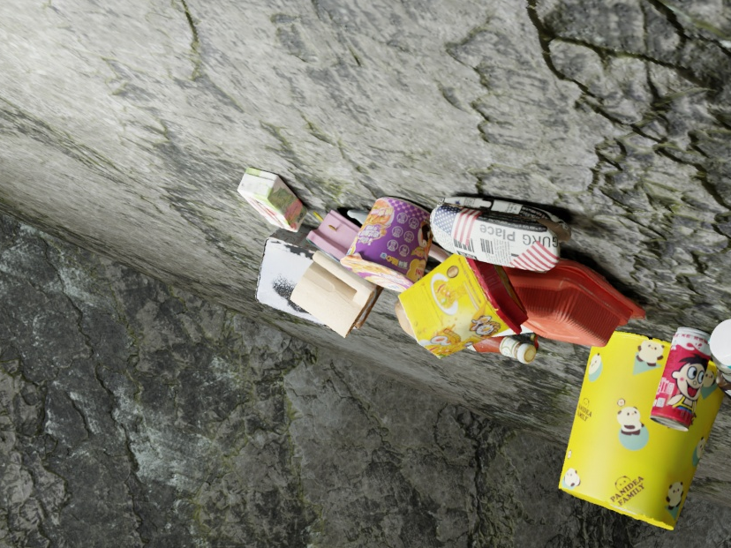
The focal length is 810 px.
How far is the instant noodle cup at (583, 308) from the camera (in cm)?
107.1
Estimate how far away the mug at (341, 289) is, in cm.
122.8
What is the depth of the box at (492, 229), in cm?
90.1
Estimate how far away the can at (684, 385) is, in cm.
110.3
